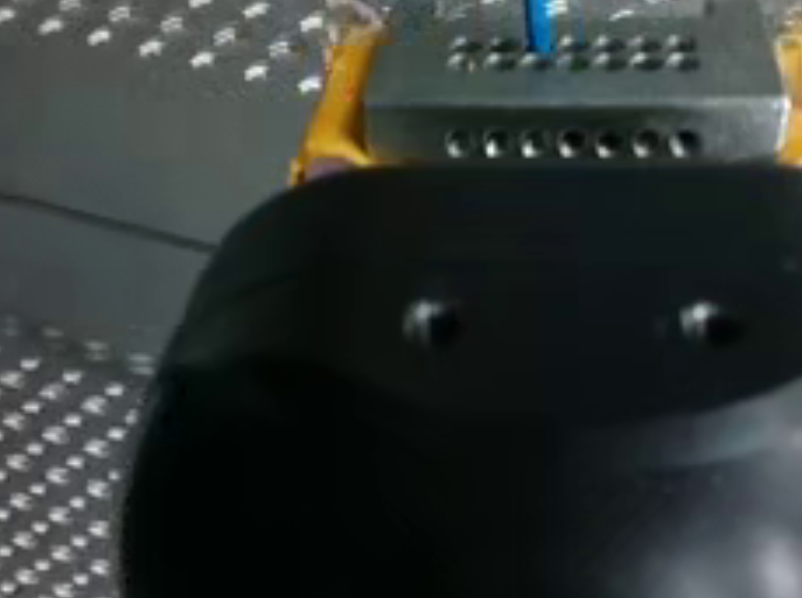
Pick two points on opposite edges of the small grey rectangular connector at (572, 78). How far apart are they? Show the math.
Actual span: about 4.8 cm
Endpoints: (369, 78), (779, 78)
Apparent span = 779 - 369 = 410 px
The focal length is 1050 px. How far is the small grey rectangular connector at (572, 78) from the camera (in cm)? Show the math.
Distance from the camera = focal length * actual span / apparent span = 1050 * 4.8 / 410 = 12.3 cm
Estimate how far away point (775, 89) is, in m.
0.12
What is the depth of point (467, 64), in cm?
12.5
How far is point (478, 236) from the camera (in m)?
0.09
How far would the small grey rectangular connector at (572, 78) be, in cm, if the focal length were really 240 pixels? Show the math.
Distance from the camera = focal length * actual span / apparent span = 240 * 4.8 / 410 = 2.8 cm
